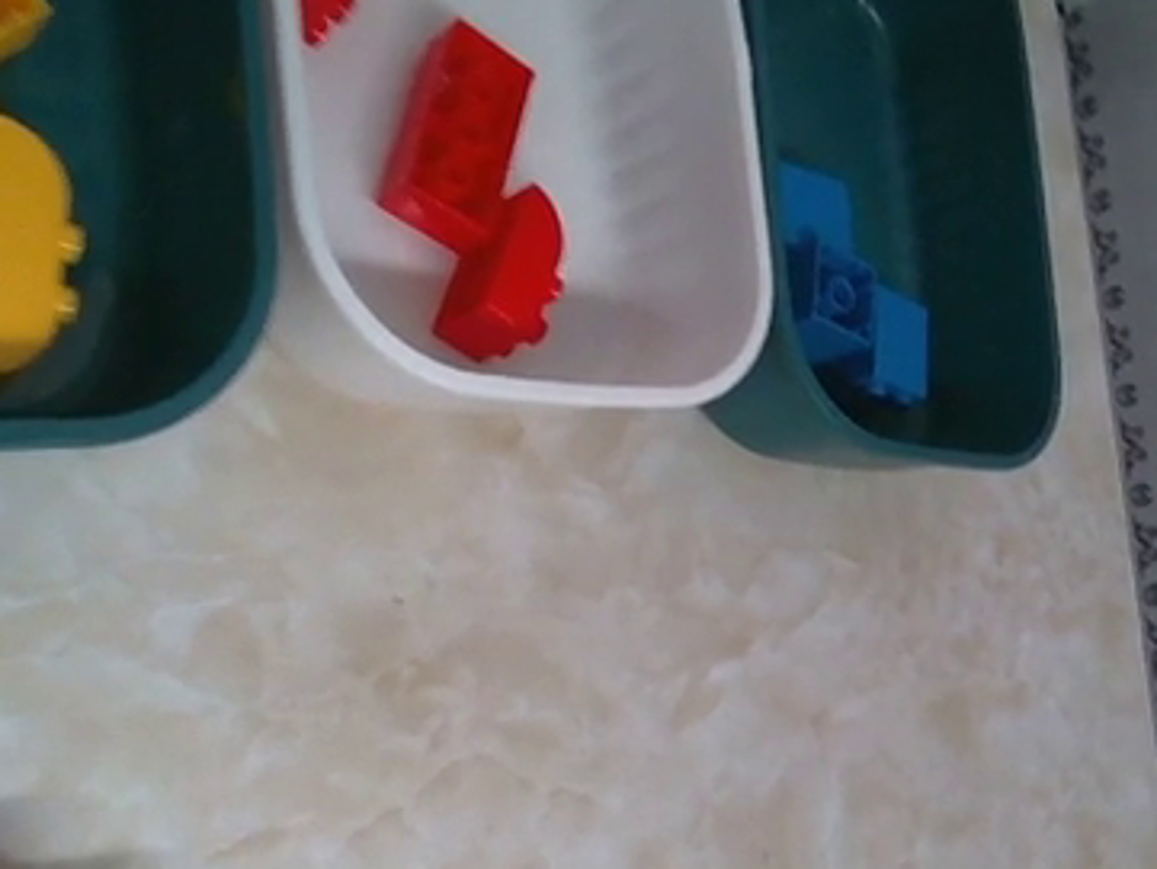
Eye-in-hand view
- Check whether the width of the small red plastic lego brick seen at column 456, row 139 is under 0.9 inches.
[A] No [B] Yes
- [A] No
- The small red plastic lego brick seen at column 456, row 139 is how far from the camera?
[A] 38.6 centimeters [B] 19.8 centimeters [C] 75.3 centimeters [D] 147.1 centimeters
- [A] 38.6 centimeters
